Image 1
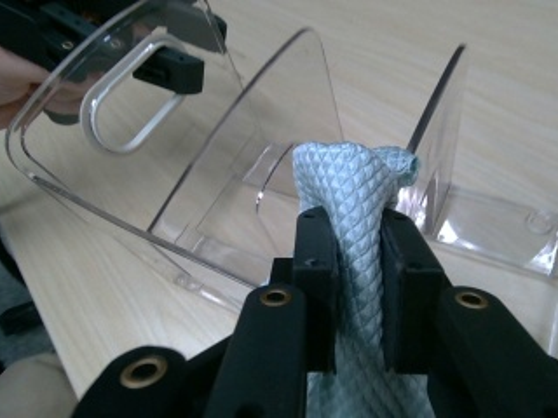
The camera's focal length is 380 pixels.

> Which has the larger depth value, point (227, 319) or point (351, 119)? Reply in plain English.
Point (351, 119), by depth.
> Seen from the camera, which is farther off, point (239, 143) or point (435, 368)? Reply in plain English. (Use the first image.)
The more distant is point (239, 143).
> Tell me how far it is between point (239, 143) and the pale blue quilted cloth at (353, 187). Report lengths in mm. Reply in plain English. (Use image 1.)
approx 266 millimeters
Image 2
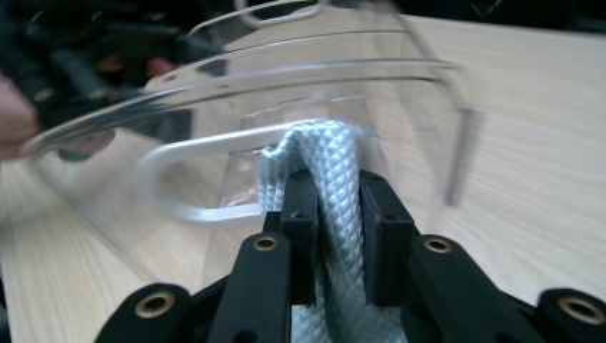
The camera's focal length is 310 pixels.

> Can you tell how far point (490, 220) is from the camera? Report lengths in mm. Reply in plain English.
Estimated at 210 millimeters.
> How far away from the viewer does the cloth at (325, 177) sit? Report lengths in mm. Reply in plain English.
It's 90 millimeters away.
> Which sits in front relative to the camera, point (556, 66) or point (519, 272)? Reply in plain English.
Closer: point (519, 272)
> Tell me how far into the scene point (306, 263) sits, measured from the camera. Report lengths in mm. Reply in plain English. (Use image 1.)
Roughly 75 millimeters from the viewpoint.
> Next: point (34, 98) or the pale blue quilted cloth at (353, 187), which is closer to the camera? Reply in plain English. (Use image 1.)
the pale blue quilted cloth at (353, 187)
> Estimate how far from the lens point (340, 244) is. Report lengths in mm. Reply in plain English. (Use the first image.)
About 90 millimeters from the camera.
